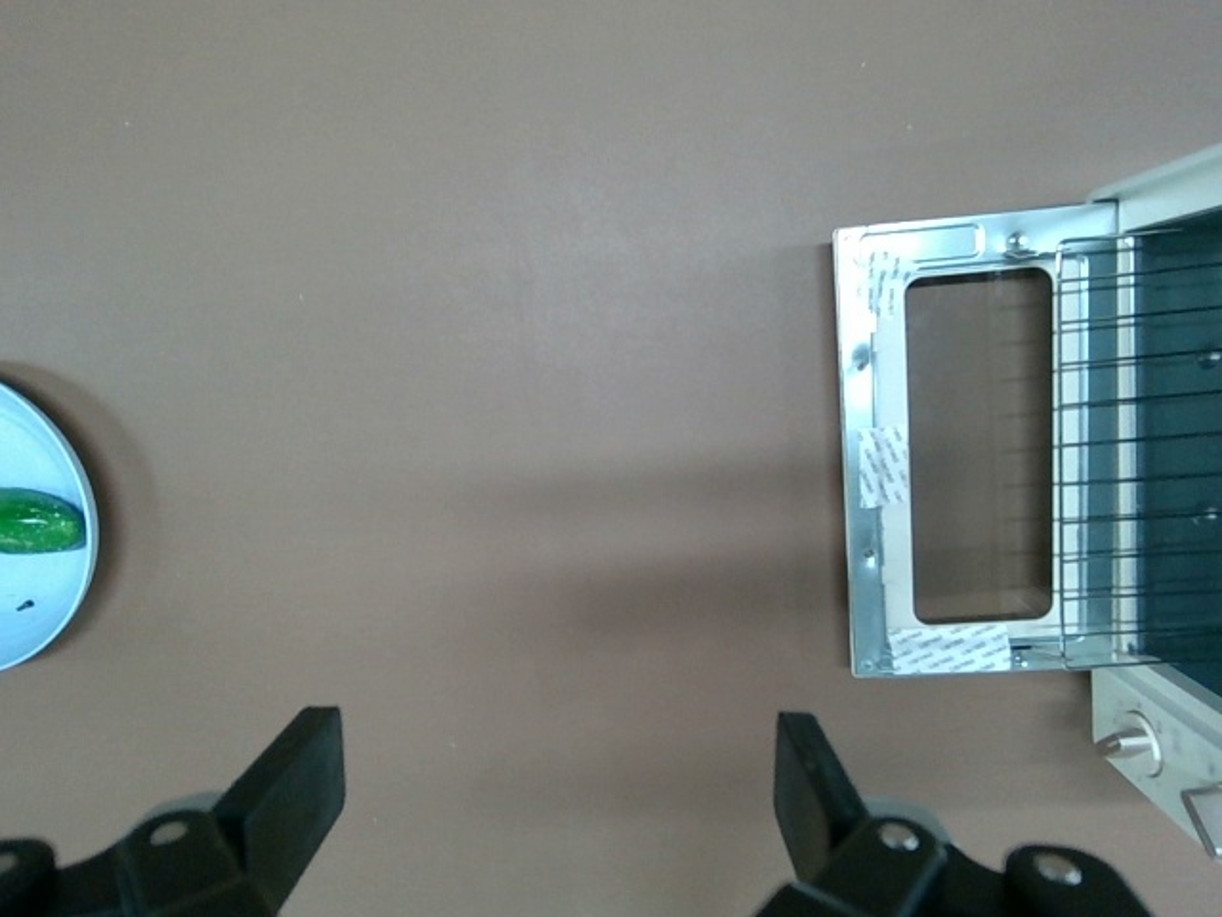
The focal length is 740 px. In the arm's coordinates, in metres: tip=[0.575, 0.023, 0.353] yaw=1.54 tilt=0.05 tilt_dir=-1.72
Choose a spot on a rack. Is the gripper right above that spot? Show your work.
Rack: at (1100, 447)
Going straight down, the gripper lands at: (632, 472)
Gap right in the picture: about 0.295 m
Gap up in the picture: about 0.015 m
Picture right, in the arm's axes = (cos(yaw), sin(yaw)) = (cos(1.54), sin(1.54)) = (0.031, 1.000)
Picture up, in the arm's axes = (-sin(yaw), cos(yaw)) = (-1.000, 0.031)
Move = gap right * picture right + gap up * picture up = 0.295 * (0.031, 1.000) + 0.015 * (-1.000, 0.031) = (-0.006, 0.295) m
New position = tip + move = (0.575, 0.023) + (-0.006, 0.295) = (0.569, 0.318) m
Length of the move = sqrt((-0.006)^2 + 0.295^2) = 0.295 m
Lined up (within 0.02 m)? 0.295 >= 0.02, so no
